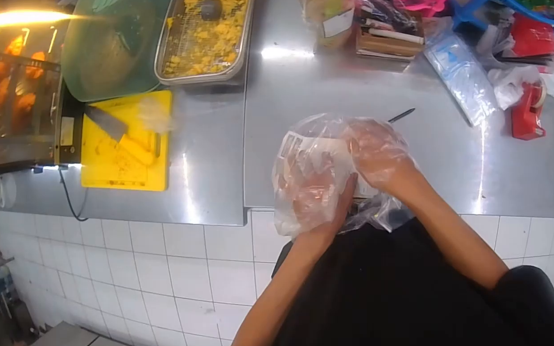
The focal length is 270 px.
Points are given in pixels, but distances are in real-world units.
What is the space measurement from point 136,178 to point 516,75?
3.179ft

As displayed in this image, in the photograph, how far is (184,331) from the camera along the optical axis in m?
1.640

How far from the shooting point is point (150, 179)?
65.7 centimetres

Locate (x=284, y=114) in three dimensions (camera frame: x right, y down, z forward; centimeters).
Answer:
(1.4, -13.7, 63.5)

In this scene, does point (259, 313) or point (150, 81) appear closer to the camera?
point (259, 313)

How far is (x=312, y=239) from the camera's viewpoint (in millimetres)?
418

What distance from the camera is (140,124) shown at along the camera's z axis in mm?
633

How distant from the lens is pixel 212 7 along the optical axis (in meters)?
0.526

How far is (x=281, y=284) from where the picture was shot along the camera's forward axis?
39.9cm

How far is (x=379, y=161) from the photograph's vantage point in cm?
36.2

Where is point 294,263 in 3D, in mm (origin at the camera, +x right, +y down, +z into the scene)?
(25, 139, 408)

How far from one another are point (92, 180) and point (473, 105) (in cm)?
103.7

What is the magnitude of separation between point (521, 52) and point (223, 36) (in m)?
0.679

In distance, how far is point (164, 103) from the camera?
62.4cm

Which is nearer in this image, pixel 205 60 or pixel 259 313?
pixel 259 313

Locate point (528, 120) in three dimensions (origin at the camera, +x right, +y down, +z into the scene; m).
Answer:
(0.572, -0.153, 0.430)

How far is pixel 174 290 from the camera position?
5.327 feet

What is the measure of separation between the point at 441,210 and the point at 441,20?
45.5 cm

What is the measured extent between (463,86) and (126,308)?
7.794 ft

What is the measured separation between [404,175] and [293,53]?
0.385 meters
